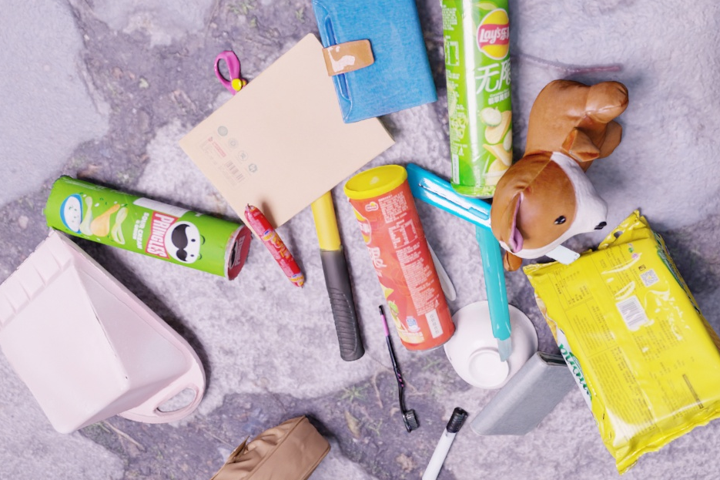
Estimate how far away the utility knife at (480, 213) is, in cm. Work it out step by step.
Edges: (408, 177), (575, 260)
Physical size across the line of sight ≈ 20.9 cm
Apparent size = √((575 − 408)² + (260 − 177)²) = 186 px
Focal length ≈ 710 px
Distance = focal length × physical size ÷ apparent size = 710 × 20.9 ÷ 186 = 79.8 cm
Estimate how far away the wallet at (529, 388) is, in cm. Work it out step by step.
Edges: (559, 354), (482, 435)
Physical size across the line of sight ≈ 13.7 cm
Apparent size = √((559 − 482)² + (435 − 354)²) = 112 px
Distance = focal length × physical size ÷ apparent size = 710 × 13.7 ÷ 112 = 86.8 cm
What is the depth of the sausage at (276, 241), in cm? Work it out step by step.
Edges: (246, 206), (303, 285)
Physical size across the line of sight ≈ 11.6 cm
Apparent size = √((303 − 246)² + (285 − 206)²) = 97 px
Distance = focal length × physical size ÷ apparent size = 710 × 11.6 ÷ 97 = 84.9 cm
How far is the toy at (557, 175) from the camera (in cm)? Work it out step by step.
Edges: (552, 80), (517, 269)
Physical size across the line of sight ≈ 19.6 cm
Apparent size = √((552 − 517)² + (269 − 80)²) = 192 px
Distance = focal length × physical size ÷ apparent size = 710 × 19.6 ÷ 192 = 72.5 cm
